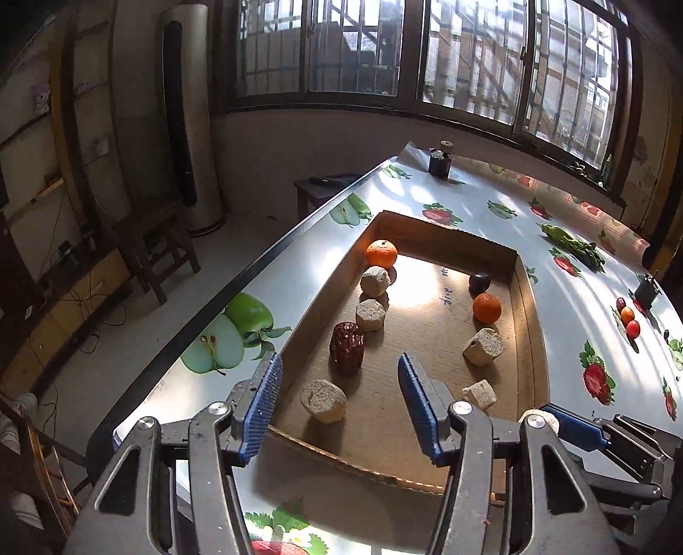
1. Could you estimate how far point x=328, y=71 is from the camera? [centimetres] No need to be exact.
124 centimetres
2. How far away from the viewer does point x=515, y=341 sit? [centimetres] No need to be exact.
23 centimetres
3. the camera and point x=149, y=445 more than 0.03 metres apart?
Yes
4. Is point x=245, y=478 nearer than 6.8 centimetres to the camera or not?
No
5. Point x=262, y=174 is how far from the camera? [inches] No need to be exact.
65 inches
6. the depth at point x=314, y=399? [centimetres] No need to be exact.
16 centimetres
